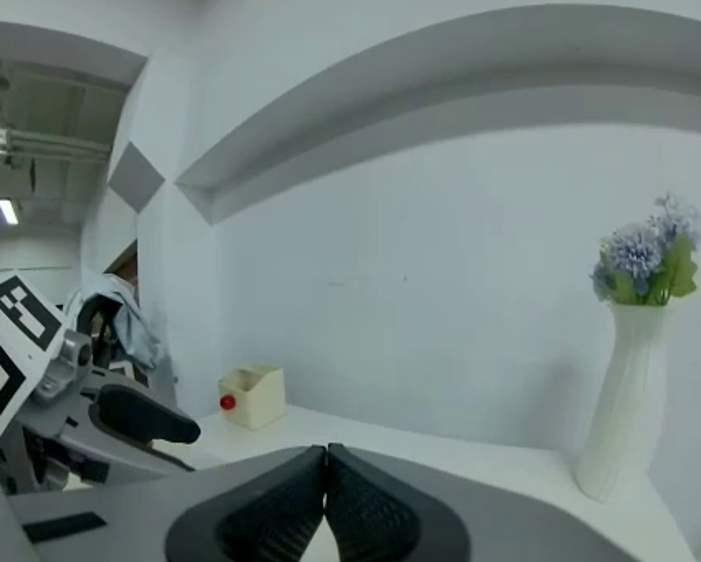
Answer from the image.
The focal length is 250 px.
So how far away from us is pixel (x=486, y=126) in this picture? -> ~17.8 inches
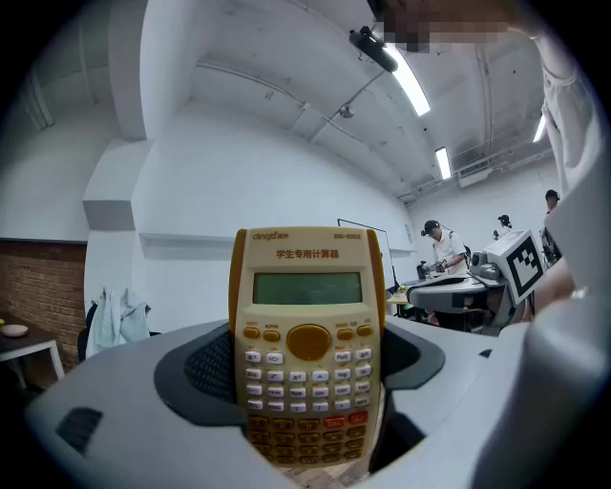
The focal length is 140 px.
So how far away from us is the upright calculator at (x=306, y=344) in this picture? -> ~2.5 inches
